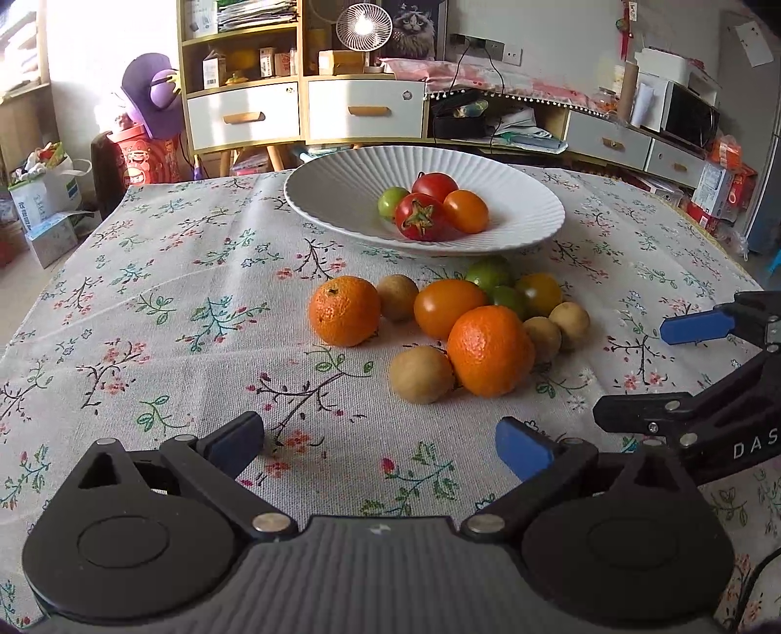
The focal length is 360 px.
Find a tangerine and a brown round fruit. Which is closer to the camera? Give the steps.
Tangerine: pixel (345, 305), depth ≈ 17.1 cm
Brown round fruit: pixel (397, 291), depth ≈ 19.1 cm
Compare the depths: 17.1 < 19.1
Closer: tangerine
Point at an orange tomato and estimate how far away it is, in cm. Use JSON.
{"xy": [464, 208], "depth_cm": 24.2}
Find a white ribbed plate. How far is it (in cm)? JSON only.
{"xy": [335, 190], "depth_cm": 27.4}
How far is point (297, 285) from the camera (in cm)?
22.4
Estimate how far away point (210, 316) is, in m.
0.202
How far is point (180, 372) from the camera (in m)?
0.167
